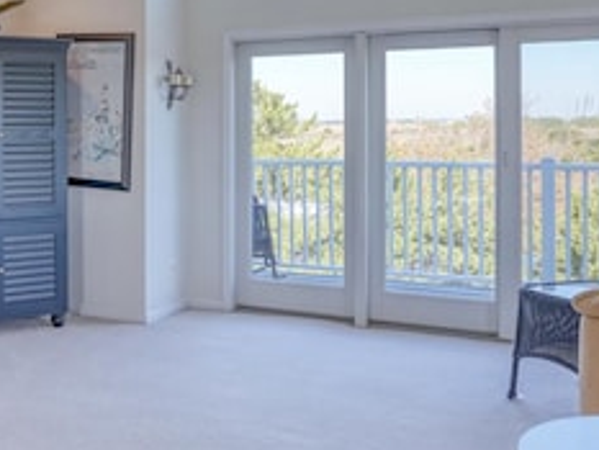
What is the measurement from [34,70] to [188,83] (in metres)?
1.11

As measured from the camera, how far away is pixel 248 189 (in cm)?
595

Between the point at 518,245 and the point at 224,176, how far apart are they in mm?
1950

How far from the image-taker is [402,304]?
5.74 meters

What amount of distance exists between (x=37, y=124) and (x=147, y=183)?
2.77 feet

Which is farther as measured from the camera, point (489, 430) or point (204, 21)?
point (204, 21)

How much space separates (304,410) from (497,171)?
2185 millimetres

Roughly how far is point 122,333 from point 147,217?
784 mm

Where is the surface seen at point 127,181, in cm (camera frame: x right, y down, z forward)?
(-118, -30, 542)

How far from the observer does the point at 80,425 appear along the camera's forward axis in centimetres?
364

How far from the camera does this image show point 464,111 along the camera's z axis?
5.43 metres

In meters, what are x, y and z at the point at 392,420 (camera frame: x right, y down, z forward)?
(0.38, 0.87, 3.99)

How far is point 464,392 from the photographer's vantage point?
446 cm

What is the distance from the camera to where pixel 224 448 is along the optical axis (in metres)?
3.52

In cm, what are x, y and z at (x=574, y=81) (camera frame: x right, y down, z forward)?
(160, -89, 521)

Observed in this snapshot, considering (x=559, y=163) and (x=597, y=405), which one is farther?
(x=559, y=163)

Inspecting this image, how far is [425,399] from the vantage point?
430cm

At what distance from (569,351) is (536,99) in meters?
1.78

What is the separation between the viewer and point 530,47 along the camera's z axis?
5236 millimetres

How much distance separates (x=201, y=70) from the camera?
19.0 feet

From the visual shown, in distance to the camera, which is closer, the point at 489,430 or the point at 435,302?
the point at 489,430
